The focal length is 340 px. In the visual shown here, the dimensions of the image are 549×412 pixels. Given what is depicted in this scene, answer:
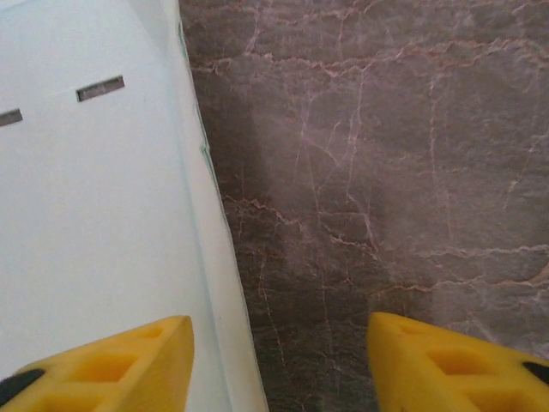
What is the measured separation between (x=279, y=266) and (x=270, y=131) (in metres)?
0.045

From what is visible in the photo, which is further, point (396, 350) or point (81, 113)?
point (81, 113)

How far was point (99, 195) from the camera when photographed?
4.84 inches

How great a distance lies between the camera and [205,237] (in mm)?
115

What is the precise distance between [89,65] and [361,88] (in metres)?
0.100

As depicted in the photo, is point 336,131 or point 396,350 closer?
point 396,350

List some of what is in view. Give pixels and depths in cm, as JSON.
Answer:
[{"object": "bare table", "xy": [386, 172], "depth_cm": 10.6}, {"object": "paper box", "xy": [95, 223], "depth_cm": 12.3}]

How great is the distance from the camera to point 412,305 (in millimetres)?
103

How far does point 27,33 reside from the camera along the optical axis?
5.12 inches

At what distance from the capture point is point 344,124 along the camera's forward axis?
0.355 ft

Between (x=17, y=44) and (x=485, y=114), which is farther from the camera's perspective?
(x=17, y=44)

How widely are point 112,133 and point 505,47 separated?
0.438ft

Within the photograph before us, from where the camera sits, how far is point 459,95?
10.2 cm

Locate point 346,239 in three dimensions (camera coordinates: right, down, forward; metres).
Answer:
(0.022, 0.011, 0.107)

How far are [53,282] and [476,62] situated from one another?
6.48 inches

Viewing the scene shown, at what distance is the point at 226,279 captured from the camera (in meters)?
0.113

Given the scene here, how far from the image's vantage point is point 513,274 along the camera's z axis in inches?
3.88

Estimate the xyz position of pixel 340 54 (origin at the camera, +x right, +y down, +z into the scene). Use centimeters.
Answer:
(2.1, -4.9, 10.9)
